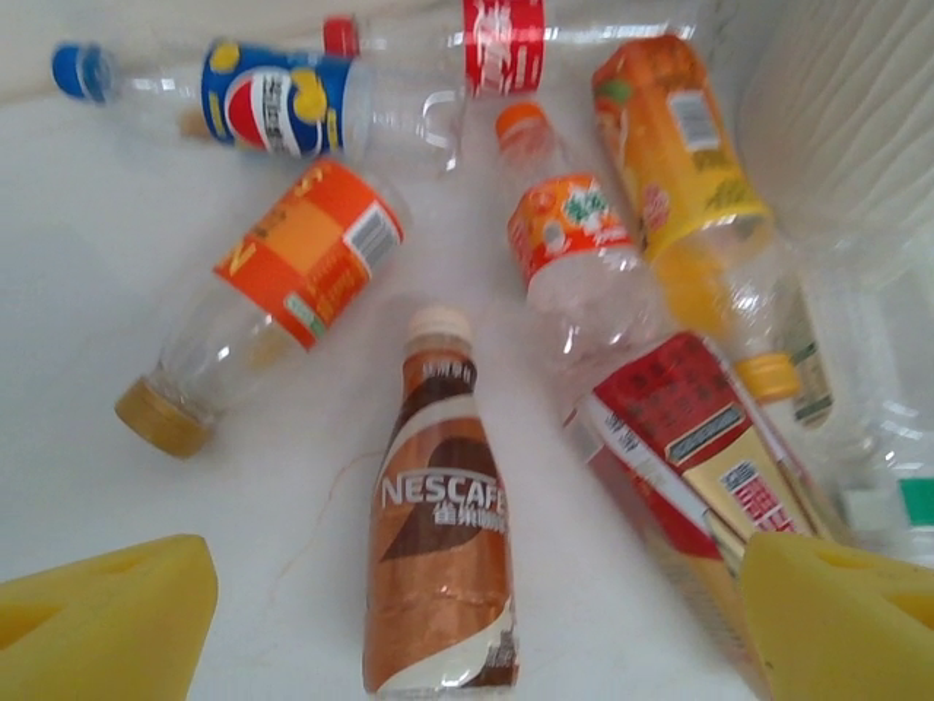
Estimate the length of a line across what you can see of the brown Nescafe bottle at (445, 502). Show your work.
Real size ≈ 5.3 cm
Edge pixels: (372, 502), (505, 502)
Size in the image = 505 - 372 = 133 px
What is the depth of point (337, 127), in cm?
30.0
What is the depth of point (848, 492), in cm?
24.8
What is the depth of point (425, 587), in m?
0.200
